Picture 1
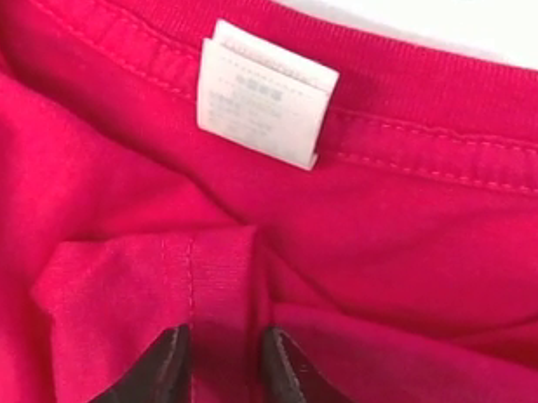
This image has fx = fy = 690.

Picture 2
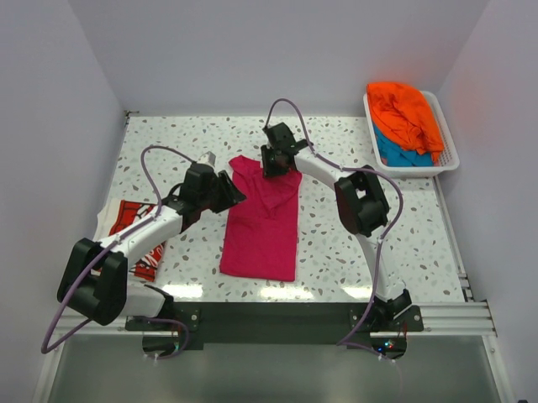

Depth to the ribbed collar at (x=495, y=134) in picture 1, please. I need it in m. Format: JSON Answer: {"estimate_m": 0.135}
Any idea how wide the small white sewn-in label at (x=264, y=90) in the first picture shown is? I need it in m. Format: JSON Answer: {"estimate_m": 0.026}
